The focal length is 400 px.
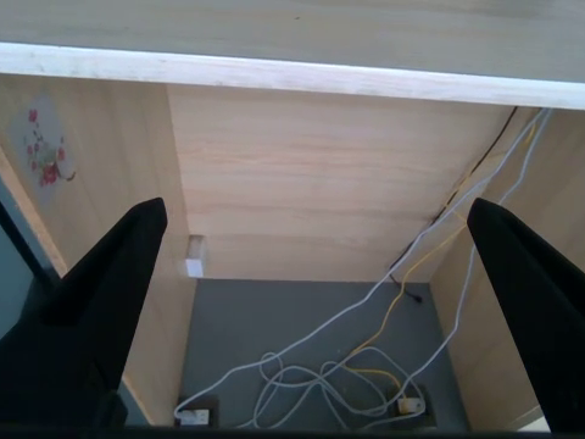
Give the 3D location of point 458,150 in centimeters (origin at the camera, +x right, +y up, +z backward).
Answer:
(39.0, 15.9, -94.8)

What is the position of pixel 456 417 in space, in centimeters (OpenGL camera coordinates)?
(44.7, -53.8, -109.2)

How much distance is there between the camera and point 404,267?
4.168 feet

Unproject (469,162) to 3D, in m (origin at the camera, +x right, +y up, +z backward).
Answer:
(0.427, 0.134, -0.974)

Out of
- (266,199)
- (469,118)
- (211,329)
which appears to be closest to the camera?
(469,118)

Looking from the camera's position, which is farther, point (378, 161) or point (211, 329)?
point (211, 329)

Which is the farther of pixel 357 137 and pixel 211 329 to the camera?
pixel 211 329

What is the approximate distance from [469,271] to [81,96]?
1.008 metres

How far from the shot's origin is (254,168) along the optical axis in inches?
37.83

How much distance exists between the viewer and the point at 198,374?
1.104 m

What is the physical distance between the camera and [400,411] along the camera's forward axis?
1088 mm

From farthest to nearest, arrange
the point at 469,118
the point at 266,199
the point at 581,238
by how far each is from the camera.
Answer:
1. the point at 266,199
2. the point at 469,118
3. the point at 581,238

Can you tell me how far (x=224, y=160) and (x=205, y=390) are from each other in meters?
0.614

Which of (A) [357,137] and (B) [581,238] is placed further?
(A) [357,137]

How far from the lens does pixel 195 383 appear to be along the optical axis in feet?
3.580

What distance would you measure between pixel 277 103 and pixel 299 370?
72.6cm

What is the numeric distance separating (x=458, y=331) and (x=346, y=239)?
1.341 ft

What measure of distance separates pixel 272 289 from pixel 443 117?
71.5 centimetres

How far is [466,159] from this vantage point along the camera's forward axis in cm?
96.7

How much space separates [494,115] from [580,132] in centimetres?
16.8

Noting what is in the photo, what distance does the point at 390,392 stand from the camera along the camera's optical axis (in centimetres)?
111.7

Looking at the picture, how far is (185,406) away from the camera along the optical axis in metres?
1.049

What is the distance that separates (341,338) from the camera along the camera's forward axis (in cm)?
120.3
